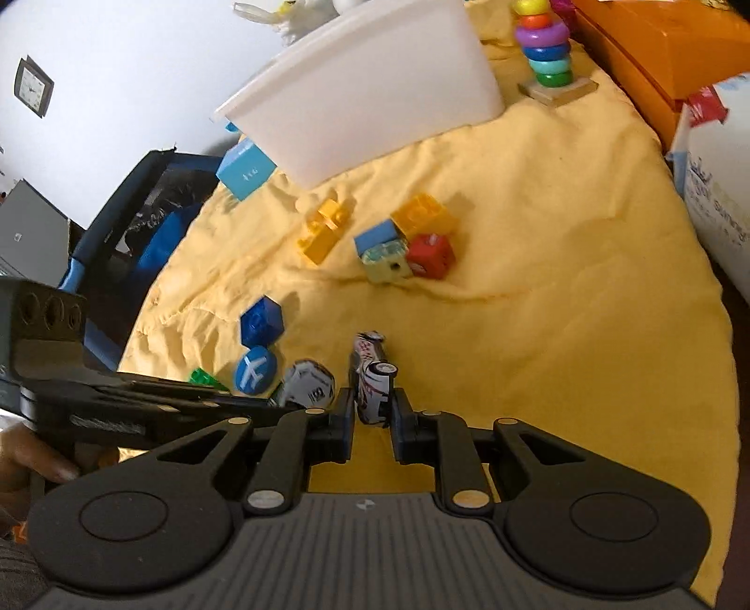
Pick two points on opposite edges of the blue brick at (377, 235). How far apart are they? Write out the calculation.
True span ≈ 3.0 cm
Edge pixels: (356, 247), (395, 227)
Apparent span = √((395 - 356)² + (247 - 227)²) = 44 px
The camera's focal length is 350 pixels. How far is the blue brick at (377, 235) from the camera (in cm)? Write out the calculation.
Distance = focal length × true span / apparent span = 350 × 3.0 / 44 = 23.9 cm
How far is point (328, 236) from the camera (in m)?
0.27
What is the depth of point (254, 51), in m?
0.67
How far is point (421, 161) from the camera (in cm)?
27.0
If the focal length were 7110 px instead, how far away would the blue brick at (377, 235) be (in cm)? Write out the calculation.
Distance = focal length × true span / apparent span = 7110 × 3.0 / 44 = 484.8 cm
